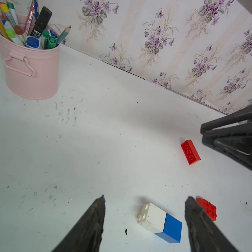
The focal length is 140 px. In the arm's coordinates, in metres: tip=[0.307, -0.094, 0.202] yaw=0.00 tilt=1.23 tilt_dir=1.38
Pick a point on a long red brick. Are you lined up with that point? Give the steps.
Long red brick: pixel (190, 151)
Going straight down, the gripper lands at: (88, 233)
Gap right in the image ≈ 0.247 m
Gap up in the image ≈ 0.195 m
Image right, in the arm's axes = (cos(yaw), sin(yaw)) = (cos(0.00), sin(0.00)) = (1.000, 0.000)
Image up, in the arm's axes = (-sin(yaw), cos(yaw)) = (0.000, 1.000)
Move = gap right * image right + gap up * image up = 0.247 * (1.000, 0.000) + 0.195 * (0.000, 1.000) = (0.247, 0.195) m
Goal = tip + move = (0.307, -0.094) + (0.247, 0.195) = (0.554, 0.101) m
Length of the move = sqrt(0.247^2 + 0.195^2) = 0.315 m
Lined up (within 0.02 m)? 0.315 >= 0.02, so no
